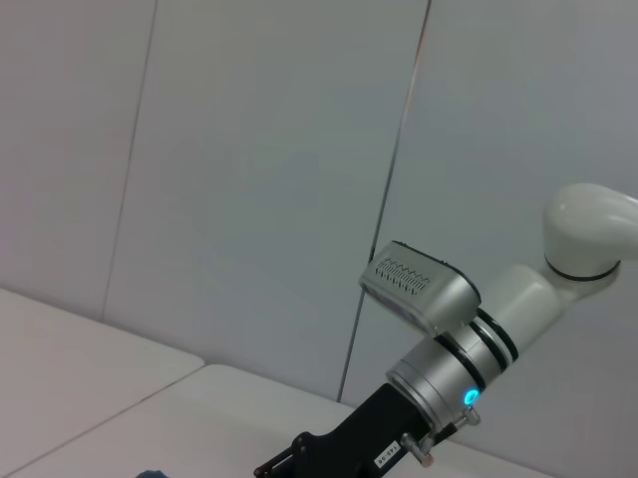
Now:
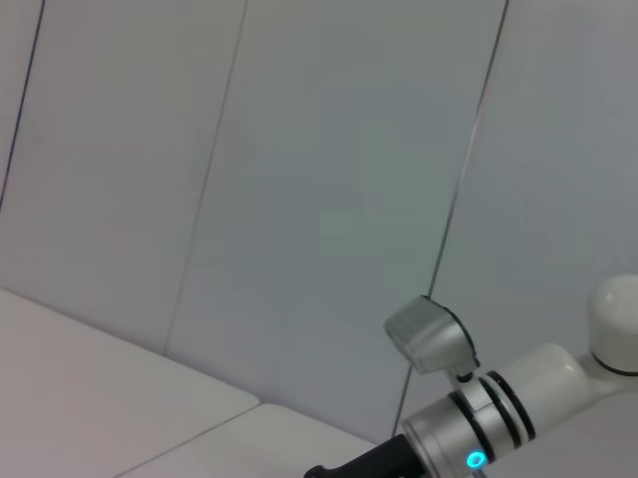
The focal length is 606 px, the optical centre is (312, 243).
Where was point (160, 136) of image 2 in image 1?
[78, 87]
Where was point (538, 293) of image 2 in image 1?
[481, 233]
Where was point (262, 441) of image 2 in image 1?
[209, 402]
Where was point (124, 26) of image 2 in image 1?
out of view
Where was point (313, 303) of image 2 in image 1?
[255, 257]
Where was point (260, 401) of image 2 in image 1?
[205, 362]
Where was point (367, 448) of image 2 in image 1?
[317, 400]
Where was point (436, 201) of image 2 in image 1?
[375, 145]
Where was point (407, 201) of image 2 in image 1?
[346, 146]
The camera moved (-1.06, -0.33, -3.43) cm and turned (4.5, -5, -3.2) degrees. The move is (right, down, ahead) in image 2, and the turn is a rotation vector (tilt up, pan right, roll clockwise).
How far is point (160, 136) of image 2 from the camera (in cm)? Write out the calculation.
Match in image 1: (78, 87)
Lens distortion: small
Without the rotation = (78, 87) rotated by (-4.5, 5, 3.2) degrees = (148, 130)
Shift in x = 148 − 160 = -12 px
Pixels from centre = 148 − 312 = -164 px
Depth = (focal length × move right − pixels from centre × move ahead) / shift = (606 × (-1.06) − (-164) × (-3.43)) / (-12) = (-642.36 − 562.52) / (-12) = -1204.88 / (-12) = 100.4 cm
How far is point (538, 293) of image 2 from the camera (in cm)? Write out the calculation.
Match in image 1: (481, 233)
Lens distortion: small
Without the rotation = (481, 233) rotated by (-4.5, 5, 3.2) degrees = (539, 292)
Shift in x = 539 − 538 = 1 px, too small to triangulate
Depth ≈ 78.8 cm
